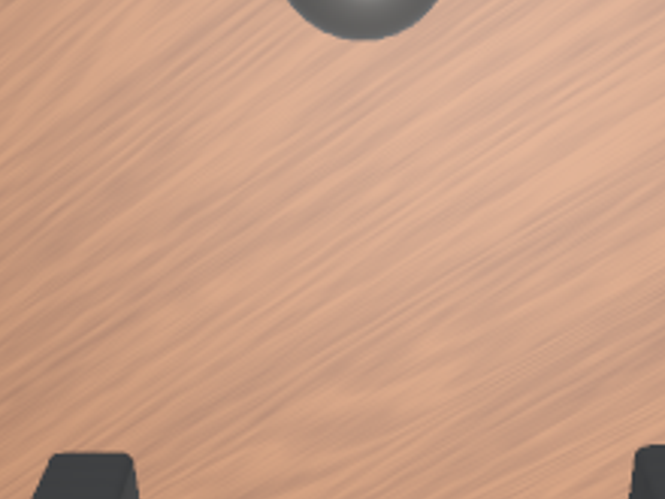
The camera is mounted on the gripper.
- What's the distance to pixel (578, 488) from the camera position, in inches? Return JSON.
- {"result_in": 17.2}
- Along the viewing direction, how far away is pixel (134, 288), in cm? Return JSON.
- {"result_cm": 38.8}
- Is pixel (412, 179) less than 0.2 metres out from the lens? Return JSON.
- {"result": false}
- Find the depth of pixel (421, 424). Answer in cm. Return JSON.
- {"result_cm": 42.0}
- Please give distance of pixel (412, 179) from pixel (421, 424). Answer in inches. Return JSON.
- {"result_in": 4.7}
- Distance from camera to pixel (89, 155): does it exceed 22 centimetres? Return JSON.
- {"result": true}
